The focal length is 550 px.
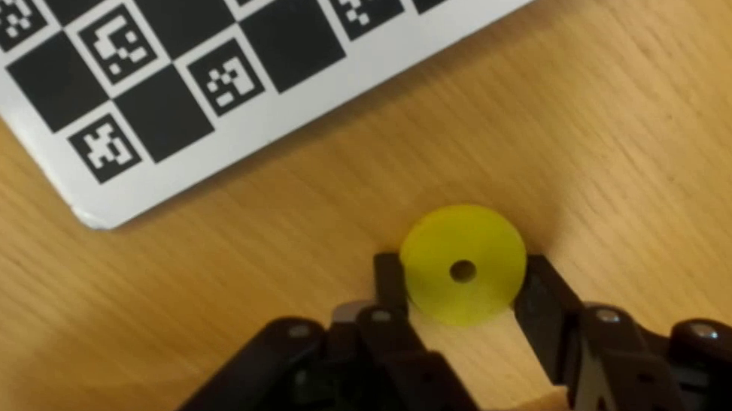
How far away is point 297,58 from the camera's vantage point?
5.63 inches

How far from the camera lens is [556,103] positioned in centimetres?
15.2

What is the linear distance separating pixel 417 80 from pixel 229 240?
73mm

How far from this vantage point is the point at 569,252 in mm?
166

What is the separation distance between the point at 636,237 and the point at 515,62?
0.06 meters

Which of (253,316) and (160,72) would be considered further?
(253,316)

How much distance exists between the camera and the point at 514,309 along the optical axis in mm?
173

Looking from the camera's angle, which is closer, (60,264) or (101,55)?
(101,55)

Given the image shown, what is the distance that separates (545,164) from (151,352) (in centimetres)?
13.8

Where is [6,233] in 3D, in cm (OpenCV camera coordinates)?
(-10.9, 0.8, 16.7)

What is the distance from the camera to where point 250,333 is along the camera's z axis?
0.583 ft

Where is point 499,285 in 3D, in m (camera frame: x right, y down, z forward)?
(0.039, 0.023, 0.160)

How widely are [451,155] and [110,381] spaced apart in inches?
5.32

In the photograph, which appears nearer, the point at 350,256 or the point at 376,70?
the point at 376,70

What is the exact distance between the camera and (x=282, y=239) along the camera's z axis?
16.7cm

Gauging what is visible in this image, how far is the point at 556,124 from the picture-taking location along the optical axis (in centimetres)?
15.4

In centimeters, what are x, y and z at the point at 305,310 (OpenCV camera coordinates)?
(-1.9, 3.4, 17.5)

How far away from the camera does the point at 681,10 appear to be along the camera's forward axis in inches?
5.66

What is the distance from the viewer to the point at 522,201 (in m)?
0.16

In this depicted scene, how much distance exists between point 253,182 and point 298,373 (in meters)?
0.07

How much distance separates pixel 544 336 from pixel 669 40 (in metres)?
0.08
